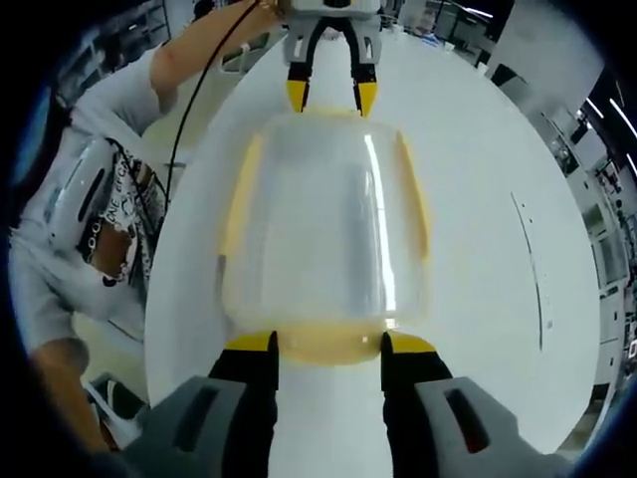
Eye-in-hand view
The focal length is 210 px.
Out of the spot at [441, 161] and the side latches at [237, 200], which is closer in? The side latches at [237, 200] is nearer.
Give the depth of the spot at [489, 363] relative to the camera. The camera is 17.2 cm from the spot at [489, 363].
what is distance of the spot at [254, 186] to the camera I'd say 23.0 cm.
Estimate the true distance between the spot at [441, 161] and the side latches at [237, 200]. Somewhere around 30.4 cm.
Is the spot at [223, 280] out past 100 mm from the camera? yes
